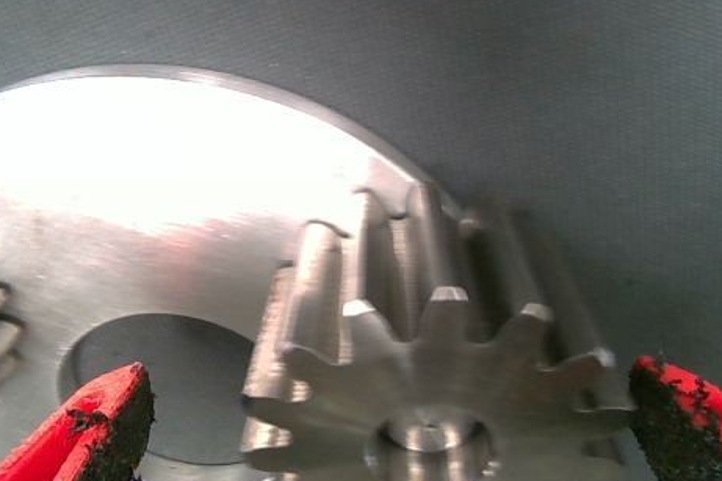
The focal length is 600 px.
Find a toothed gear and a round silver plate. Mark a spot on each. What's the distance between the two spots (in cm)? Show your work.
Toothed gear: pixel (426, 417), depth ~ 7.6 cm
Round silver plate: pixel (116, 193), depth ~ 9.3 cm
Offset in the image plane ~ 5.4 cm
Depth offset = 9.3 - 7.6 = 1.7 cm
Straight-line distance = sqrt(offset in the image plane**2 + depth offset**2) = sqrt(5.4**2 + 1.7**2) = 5.7 cm
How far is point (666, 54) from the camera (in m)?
0.085
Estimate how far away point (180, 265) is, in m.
0.098
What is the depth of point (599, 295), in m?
0.107
